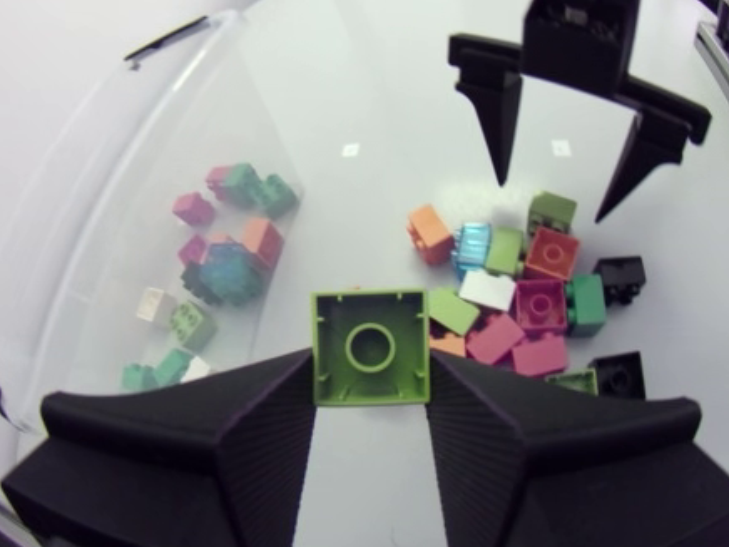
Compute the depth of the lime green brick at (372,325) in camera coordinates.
Estimated at 3.9 inches.
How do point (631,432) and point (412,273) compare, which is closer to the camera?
Point (631,432) is in front.
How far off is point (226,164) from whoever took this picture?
Approximately 9.0 inches.
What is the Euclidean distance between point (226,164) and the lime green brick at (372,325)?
Somewhere around 7.1 inches.
